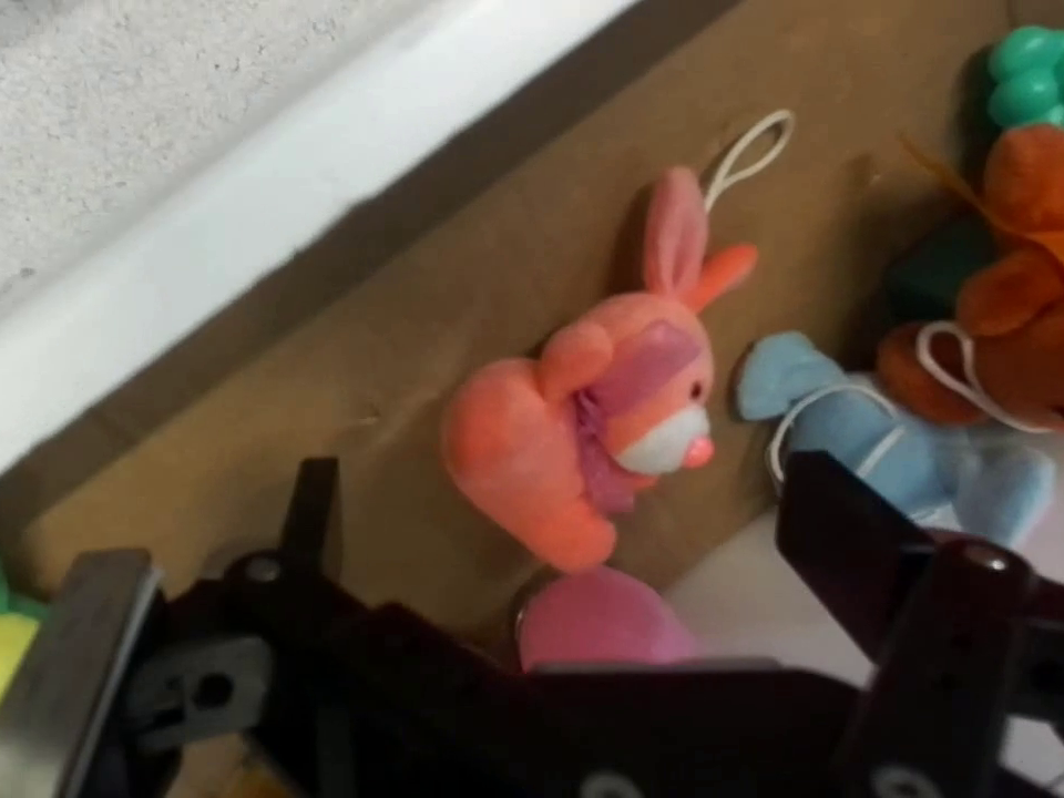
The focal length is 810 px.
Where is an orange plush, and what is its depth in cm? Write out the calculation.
Pixel: (1036, 358)
Endpoints: (1012, 130), (1012, 426)
Apparent size = 426 − 130 = 296 px
True size ≈ 5.9 cm
Depth = focal length × true size ÷ apparent size = 810 × 5.9 ÷ 296 = 16.1 cm
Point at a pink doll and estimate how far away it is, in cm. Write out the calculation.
Pixel: (577, 422)
Endpoints: (493, 519), (754, 247)
Apparent size = √((754 − 493)² + (519 − 247)²) = 377 px
True size ≈ 8.2 cm
Depth = focal length × true size ÷ apparent size = 810 × 8.2 ÷ 377 = 17.6 cm
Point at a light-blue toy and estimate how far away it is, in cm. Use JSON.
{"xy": [932, 469], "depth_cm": 18.0}
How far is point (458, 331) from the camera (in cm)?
17.3
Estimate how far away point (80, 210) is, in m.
0.610
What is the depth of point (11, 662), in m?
0.159
